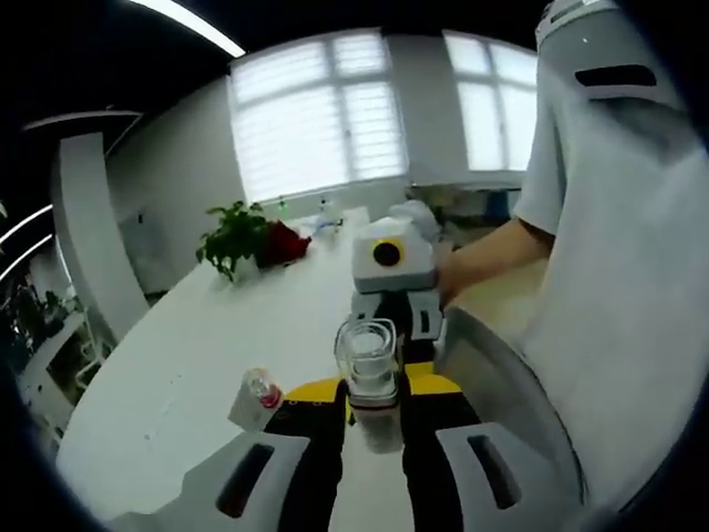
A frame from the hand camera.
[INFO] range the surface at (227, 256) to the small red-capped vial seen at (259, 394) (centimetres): 81.7
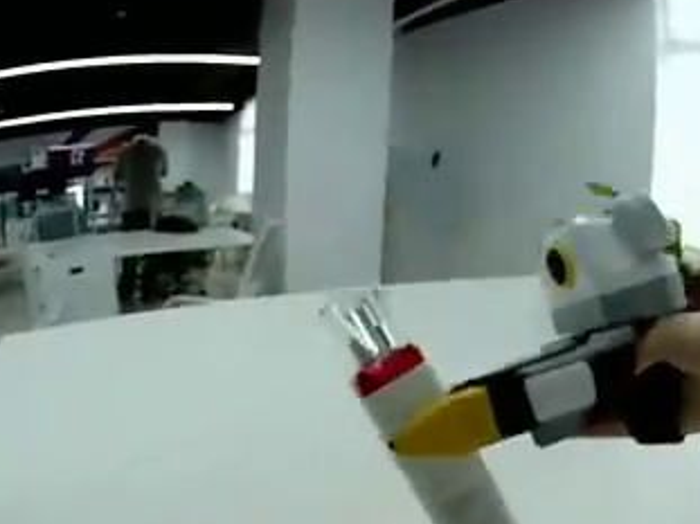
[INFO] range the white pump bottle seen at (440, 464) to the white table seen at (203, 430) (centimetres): 41.7
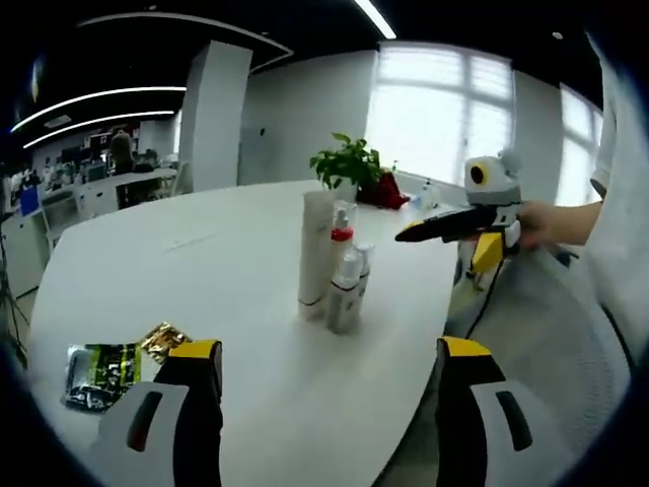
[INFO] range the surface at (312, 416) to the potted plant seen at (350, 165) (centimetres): 99.2
